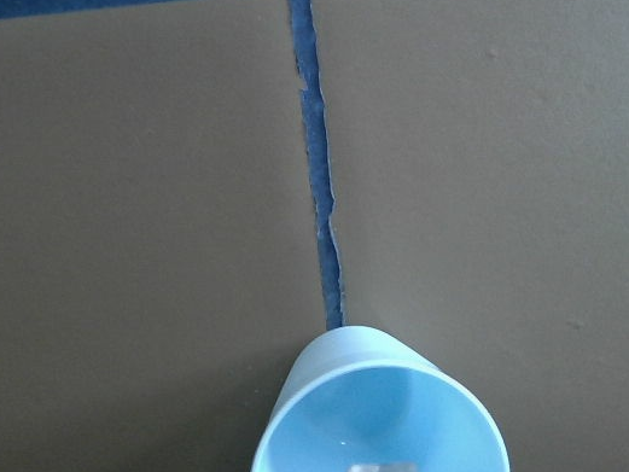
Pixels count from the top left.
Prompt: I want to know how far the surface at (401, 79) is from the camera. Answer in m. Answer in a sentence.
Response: The surface at (401, 79) has a depth from the camera of 0.236 meters.

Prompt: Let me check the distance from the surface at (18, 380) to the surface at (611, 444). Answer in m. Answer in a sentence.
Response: The direct distance between the surface at (18, 380) and the surface at (611, 444) works out to 0.265 meters.

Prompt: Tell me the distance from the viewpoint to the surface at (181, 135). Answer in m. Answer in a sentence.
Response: The depth of the surface at (181, 135) is 0.236 meters.

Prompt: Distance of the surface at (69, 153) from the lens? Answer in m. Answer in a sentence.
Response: The range from the camera to the surface at (69, 153) is 0.236 meters.

